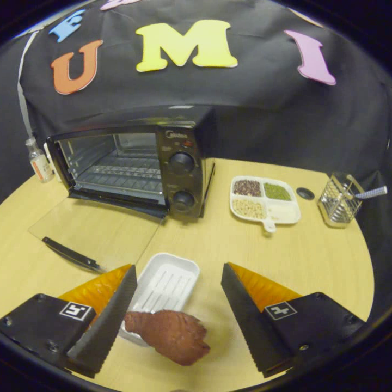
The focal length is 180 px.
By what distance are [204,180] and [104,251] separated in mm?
220

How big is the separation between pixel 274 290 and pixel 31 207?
2.029 feet

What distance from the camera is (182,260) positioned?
222 mm

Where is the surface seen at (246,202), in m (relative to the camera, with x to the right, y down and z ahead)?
(0.106, 0.016, 0.355)

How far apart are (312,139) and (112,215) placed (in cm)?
70.8

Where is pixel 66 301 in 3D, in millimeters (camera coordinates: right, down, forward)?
(-70, 67, 57)

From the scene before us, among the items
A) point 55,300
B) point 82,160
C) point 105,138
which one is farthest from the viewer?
point 105,138

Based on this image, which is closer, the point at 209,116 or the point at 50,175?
the point at 209,116

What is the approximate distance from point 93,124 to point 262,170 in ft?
1.565

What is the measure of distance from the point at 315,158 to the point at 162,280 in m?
0.695

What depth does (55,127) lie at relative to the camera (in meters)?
0.588

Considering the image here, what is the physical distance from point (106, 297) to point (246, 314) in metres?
0.086

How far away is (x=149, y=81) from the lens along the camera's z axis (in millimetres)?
475

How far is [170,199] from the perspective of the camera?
300 mm

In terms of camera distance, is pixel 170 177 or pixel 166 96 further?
pixel 166 96

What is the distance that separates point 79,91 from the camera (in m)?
0.486

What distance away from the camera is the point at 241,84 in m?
0.449

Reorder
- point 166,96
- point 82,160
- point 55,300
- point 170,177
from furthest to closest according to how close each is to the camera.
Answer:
point 166,96 > point 82,160 > point 170,177 > point 55,300

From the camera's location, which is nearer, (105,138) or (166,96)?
(105,138)

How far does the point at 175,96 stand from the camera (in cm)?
50.7

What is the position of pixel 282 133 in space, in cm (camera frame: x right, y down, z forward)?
(31.6, -25.5, 53.4)

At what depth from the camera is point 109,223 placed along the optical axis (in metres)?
0.325

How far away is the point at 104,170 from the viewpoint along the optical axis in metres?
0.411
